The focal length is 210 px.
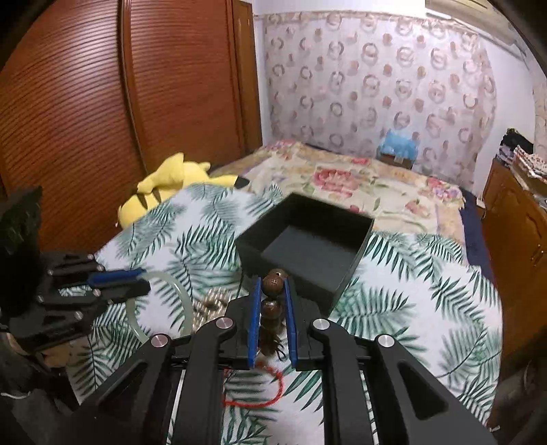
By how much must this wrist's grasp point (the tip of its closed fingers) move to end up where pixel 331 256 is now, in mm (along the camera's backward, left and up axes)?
(-153, -81, 1)

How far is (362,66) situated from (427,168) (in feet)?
3.637

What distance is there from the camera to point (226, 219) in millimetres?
373

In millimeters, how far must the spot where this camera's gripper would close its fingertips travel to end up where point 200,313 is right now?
133

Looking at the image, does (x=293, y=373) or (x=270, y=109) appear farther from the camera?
(x=270, y=109)

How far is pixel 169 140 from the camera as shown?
2.995ft

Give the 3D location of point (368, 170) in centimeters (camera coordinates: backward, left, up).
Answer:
(-113.9, -57.7, 36.3)

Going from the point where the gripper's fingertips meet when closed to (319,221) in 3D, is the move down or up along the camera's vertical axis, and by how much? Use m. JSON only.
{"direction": "up", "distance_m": 0.051}

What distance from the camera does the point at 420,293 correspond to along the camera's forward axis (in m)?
0.217

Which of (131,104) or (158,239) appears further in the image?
(131,104)

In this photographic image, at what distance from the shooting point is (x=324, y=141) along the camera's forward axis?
2004 mm

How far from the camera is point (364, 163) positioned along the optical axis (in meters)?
1.216

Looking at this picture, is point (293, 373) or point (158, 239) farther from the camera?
point (158, 239)

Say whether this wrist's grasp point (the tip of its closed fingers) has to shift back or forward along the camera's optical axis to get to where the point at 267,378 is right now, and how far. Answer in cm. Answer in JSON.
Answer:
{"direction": "forward", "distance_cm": 4.1}

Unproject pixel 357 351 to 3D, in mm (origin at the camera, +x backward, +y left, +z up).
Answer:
(-68, -33, -47)

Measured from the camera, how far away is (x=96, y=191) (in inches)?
27.11

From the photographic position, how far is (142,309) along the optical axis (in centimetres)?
23.4

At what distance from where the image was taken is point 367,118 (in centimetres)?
162.5

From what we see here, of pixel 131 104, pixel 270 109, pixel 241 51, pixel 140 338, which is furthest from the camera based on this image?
pixel 270 109

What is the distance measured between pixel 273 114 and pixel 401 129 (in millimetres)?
1381

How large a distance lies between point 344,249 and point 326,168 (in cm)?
101.6

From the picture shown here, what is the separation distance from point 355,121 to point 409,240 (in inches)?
63.11

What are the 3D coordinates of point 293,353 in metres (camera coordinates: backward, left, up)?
(-0.070, -0.008, -0.046)

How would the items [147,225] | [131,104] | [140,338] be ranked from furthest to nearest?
[131,104] > [147,225] > [140,338]

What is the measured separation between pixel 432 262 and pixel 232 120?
134.3 centimetres

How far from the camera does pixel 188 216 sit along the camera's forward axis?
0.389 meters

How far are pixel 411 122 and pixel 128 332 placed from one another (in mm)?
2173
